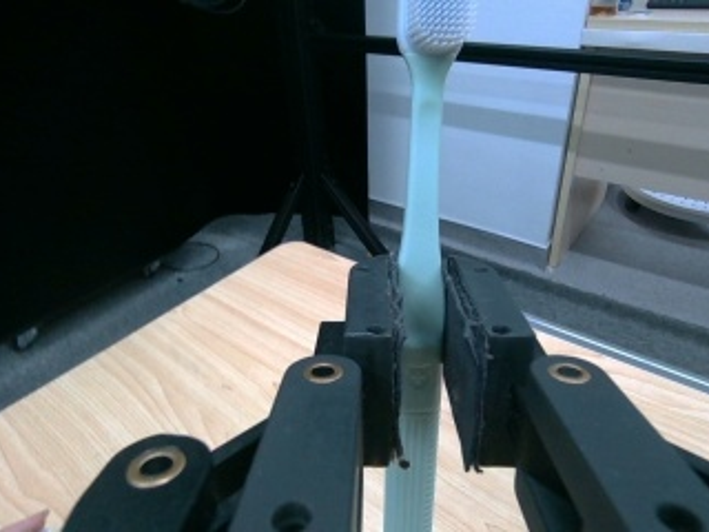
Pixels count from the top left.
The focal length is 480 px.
Operator: camera distance: the spot at pixel (x=543, y=313) less than the pale green toothbrush at (x=424, y=189)? Yes or no?
Robot: No.
Operator: Length of the straight line joining the spot at pixel (x=630, y=271) and the pale green toothbrush at (x=424, y=189)? A rough figure will do.
Robot: Roughly 164 cm.
Operator: Give me the depth of the spot at pixel (x=597, y=227). A rough figure will do.
Robot: Roughly 173 cm.
Operator: What's the 3D distance the spot at pixel (x=251, y=47) to the spot at pixel (x=597, y=227)? A rough figure will do.
Robot: Roughly 135 cm.
Operator: delta depth the spot at pixel (x=107, y=267) vs the spot at pixel (x=147, y=426)? A rough figure will do.
Robot: Roughly 112 cm.
Operator: How far back from the lens is the spot at pixel (x=539, y=260)? A rough figure will do.
Robot: Roughly 155 cm.
Operator: Tell me the distance from the viewpoint to the spot at pixel (x=251, y=47). A rough figure will do.
Robot: Roughly 152 cm.
